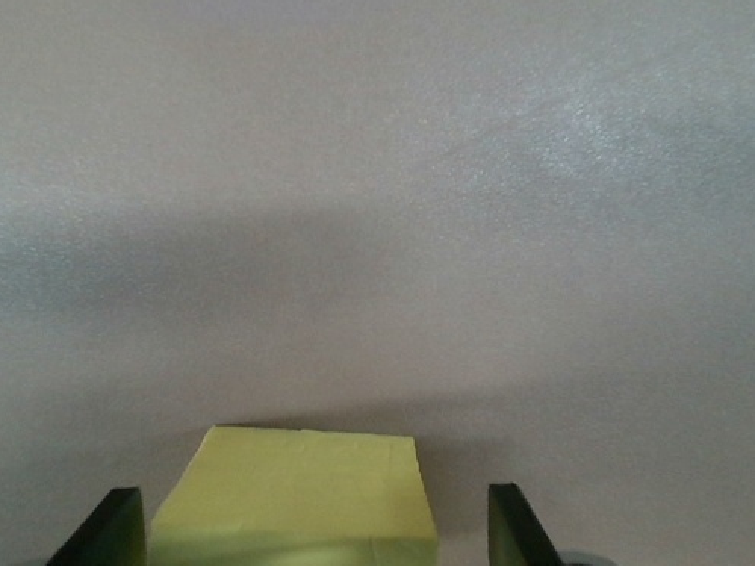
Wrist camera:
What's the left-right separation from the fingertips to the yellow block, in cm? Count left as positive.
0.4
